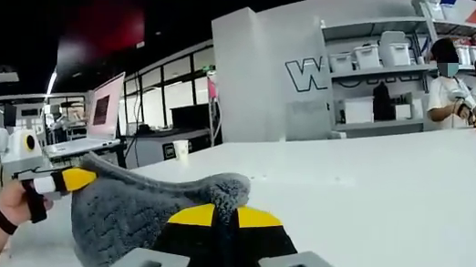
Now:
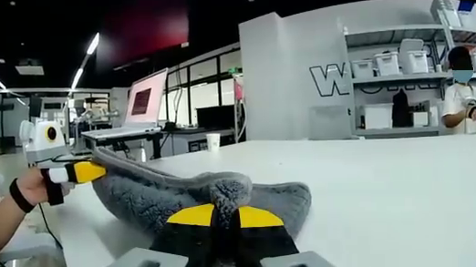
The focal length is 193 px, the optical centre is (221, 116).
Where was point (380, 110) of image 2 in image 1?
[361, 104]
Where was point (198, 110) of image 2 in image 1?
[172, 110]
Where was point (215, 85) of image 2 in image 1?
[189, 83]
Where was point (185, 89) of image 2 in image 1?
[159, 89]
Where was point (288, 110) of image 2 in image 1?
[264, 107]
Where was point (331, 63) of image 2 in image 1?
[308, 57]
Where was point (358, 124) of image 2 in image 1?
[338, 119]
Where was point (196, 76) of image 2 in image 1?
[170, 75]
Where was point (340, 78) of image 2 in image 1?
[317, 73]
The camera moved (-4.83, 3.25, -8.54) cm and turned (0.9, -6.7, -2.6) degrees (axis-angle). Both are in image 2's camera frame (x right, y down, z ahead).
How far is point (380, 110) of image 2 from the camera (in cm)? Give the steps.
Match in image 1: (361, 104)
Lens distortion: too large to triangulate
Depth by eye ≈ 168.7 cm
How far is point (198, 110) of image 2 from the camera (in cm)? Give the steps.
Match in image 1: (172, 110)
Lens distortion: small
Without the rotation = (172, 110) rotated by (-0.9, 6.7, 2.6) degrees = (196, 111)
Disparity in x = 196 - 198 = -2 px, too small to triangulate
Depth by eye ≈ 395.5 cm
